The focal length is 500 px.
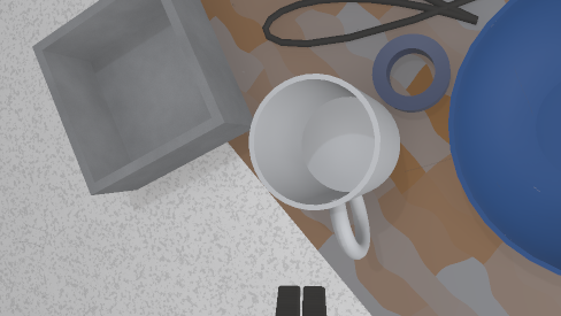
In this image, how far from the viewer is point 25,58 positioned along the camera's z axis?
46.6cm

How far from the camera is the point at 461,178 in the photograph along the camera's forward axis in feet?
0.939

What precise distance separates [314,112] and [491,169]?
0.425ft

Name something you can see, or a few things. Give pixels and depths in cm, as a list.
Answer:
- bin (141, 83): 42.0 cm
- mug (324, 151): 36.7 cm

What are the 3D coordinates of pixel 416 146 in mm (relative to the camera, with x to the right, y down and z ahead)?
(96, -8, 348)

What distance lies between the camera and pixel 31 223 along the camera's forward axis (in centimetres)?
46.7

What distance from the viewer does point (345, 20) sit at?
36.4cm

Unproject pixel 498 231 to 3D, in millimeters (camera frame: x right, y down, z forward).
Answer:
(124, 42, 280)

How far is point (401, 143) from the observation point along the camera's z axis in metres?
0.351

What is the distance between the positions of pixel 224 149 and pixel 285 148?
78mm

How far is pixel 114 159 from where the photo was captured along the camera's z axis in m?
0.406

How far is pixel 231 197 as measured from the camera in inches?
15.66

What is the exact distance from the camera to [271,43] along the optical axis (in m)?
0.384
